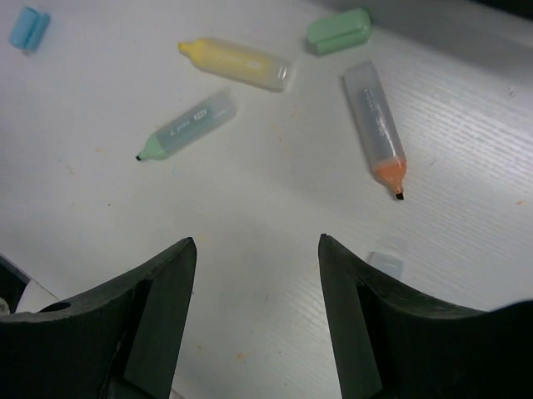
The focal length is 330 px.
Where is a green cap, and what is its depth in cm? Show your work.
Location: (346, 29)
Edge pixels: (308, 41), (371, 22)
Size in the image = sqrt((371 - 308)^2 + (41 - 22)^2) = 66 px
Physical size: about 4.5 cm
Distance = focal length * physical size / size in the image = 330 * 4.5 / 66 = 22.5 cm
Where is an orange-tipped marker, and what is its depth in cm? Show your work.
Location: (380, 137)
Edge pixels: (356, 66), (400, 199)
Size in the image = sqrt((400 - 356)^2 + (199 - 66)^2) = 140 px
Physical size: about 10.1 cm
Distance = focal length * physical size / size in the image = 330 * 10.1 / 140 = 23.8 cm
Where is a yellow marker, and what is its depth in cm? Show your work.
Location: (221, 57)
Edge pixels: (228, 76), (238, 44)
Size in the image = sqrt((238 - 228)^2 + (76 - 44)^2) = 34 px
Physical size: about 2.7 cm
Distance = focal length * physical size / size in the image = 330 * 2.7 / 34 = 26.2 cm
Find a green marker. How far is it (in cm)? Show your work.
Location: (217, 110)
Edge pixels: (178, 117), (192, 140)
Size in the image = sqrt((192 - 178)^2 + (140 - 117)^2) = 27 px
Physical size: about 2.2 cm
Distance = focal length * physical size / size in the image = 330 * 2.2 / 27 = 26.9 cm
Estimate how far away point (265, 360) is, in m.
0.278
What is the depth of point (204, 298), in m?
0.291
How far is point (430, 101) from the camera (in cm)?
23.3
